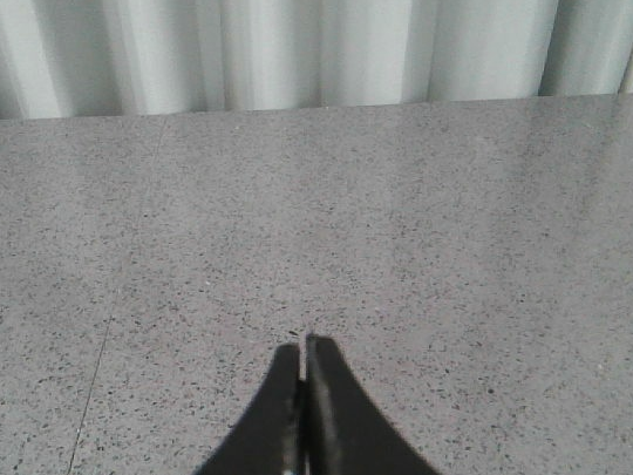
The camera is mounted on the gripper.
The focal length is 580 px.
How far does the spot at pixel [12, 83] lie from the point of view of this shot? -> Maybe 64.3 centimeters.
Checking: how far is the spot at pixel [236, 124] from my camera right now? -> That's 63.9 centimeters.
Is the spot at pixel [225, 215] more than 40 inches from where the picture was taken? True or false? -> false
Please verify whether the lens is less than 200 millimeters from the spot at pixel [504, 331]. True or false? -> false
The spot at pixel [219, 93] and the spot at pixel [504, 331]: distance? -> 44.1 centimeters or so.
